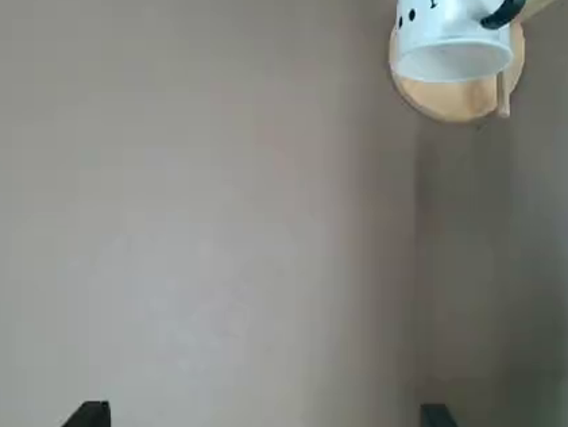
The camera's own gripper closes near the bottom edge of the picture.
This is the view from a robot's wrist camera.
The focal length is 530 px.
Prompt: alignment move for the small off-white mug at x=449, y=4? Report lengths in millimeters.
Response: 114 right, then 191 up

Prompt: How far past the fingertips, in the pointing direction, is the small off-white mug at x=449, y=4? Report lengths in millimeters. Digits only.
Response: 246

